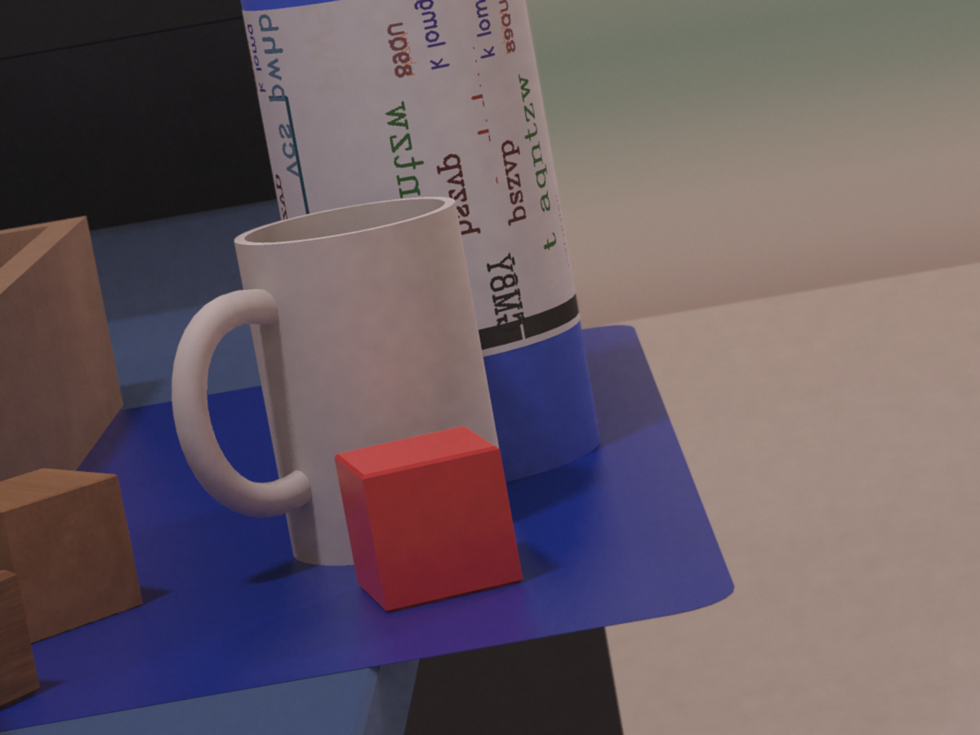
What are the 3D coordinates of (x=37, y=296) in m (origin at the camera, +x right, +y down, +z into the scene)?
(-0.157, -0.025, 1.171)

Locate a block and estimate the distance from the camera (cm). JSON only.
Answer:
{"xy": [67, 549], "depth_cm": 94.6}

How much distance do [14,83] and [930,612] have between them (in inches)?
69.24

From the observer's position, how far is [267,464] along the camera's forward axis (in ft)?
3.74

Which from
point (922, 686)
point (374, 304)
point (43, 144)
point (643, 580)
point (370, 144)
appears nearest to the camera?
point (643, 580)

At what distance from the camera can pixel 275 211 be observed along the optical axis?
185.0cm

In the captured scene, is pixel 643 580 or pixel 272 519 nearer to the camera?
pixel 643 580

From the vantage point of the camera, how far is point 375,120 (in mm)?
1022

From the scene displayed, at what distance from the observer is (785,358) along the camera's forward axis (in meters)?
4.95

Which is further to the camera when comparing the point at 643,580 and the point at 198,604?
the point at 198,604

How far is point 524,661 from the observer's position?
6.394 feet

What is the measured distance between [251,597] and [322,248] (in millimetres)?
100

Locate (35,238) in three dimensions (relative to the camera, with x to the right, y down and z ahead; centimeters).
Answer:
(-16.9, -4.8, 125.1)

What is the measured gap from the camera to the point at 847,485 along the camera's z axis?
4076 mm

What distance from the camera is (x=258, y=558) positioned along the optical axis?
39.29 inches

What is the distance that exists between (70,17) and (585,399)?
1.417ft

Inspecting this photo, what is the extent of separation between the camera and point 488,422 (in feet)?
3.22

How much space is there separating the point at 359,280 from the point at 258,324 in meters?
0.04
